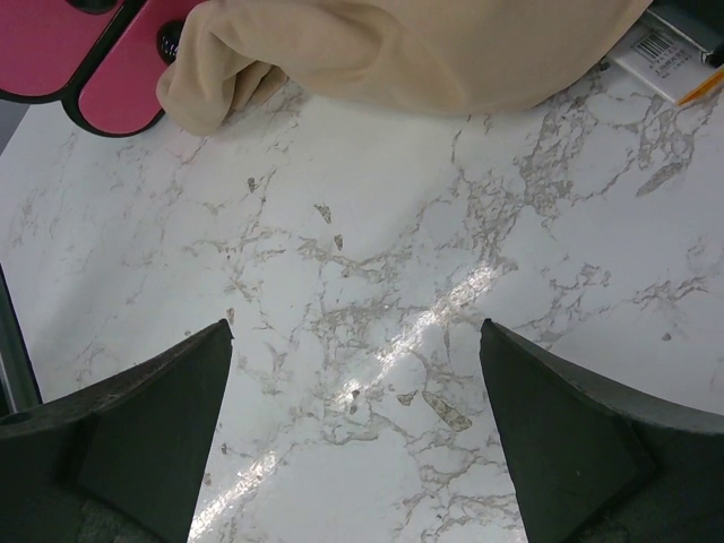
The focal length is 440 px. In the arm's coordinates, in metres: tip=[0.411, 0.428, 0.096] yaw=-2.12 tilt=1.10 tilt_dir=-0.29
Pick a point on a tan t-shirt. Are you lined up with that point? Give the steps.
Tan t-shirt: pixel (448, 57)
Going straight down, the gripper lands at: (429, 338)
Gap right in the image ~ 0.033 m
Gap up in the image ~ 0.103 m
Image right, in the arm's axes = (cos(yaw), sin(yaw)) = (cos(-2.12), sin(-2.12)) = (-0.522, -0.853)
Image up, in the arm's axes = (-sin(yaw), cos(yaw)) = (0.853, -0.522)
Move = gap right * image right + gap up * image up = 0.033 * (-0.522, -0.853) + 0.103 * (0.853, -0.522) = (0.071, -0.082) m
New position = tip + move = (0.411, 0.428) + (0.071, -0.082) = (0.482, 0.346) m
Length of the move = sqrt(0.071**2 + (-0.082)**2) = 0.108 m
Lined up (within 0.02 m)? 0.108 >= 0.02, so no
